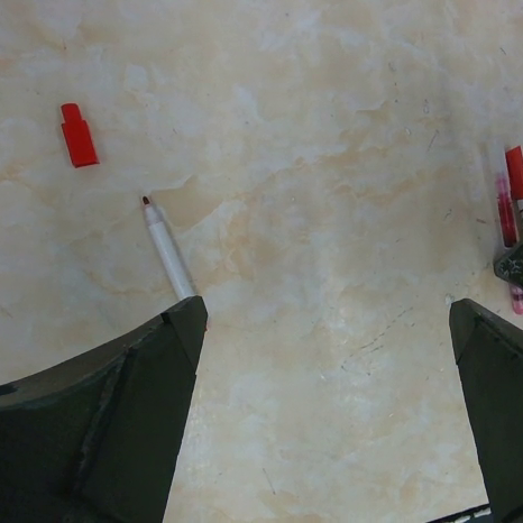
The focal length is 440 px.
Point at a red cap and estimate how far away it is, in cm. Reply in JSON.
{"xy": [514, 157], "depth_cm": 34.3}
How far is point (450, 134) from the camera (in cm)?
33.4
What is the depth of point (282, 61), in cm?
29.1
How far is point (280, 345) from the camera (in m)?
0.288
